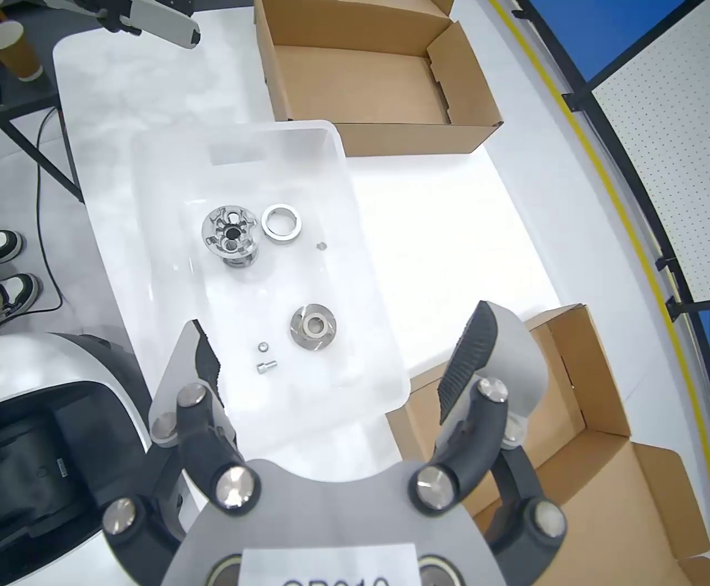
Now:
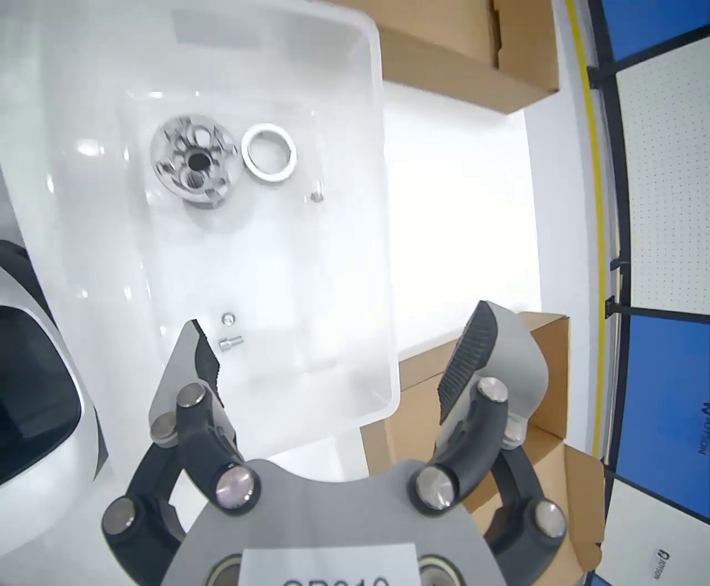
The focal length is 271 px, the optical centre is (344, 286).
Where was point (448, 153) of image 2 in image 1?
[424, 194]
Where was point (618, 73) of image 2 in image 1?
[593, 91]
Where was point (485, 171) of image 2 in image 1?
[462, 200]
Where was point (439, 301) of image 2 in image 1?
[446, 315]
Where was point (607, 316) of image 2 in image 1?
[673, 319]
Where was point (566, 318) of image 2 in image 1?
[582, 307]
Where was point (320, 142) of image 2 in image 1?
[318, 207]
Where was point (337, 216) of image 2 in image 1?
[339, 256]
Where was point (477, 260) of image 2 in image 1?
[476, 274]
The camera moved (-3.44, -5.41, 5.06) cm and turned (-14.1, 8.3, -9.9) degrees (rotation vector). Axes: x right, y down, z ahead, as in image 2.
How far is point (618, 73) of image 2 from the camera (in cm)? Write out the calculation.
Match in image 1: (593, 91)
Lens distortion: too large to triangulate
Estimated depth: about 109.3 cm
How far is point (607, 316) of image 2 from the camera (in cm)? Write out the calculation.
Match in image 1: (673, 319)
Lens distortion: too large to triangulate
Estimated depth: about 163.2 cm
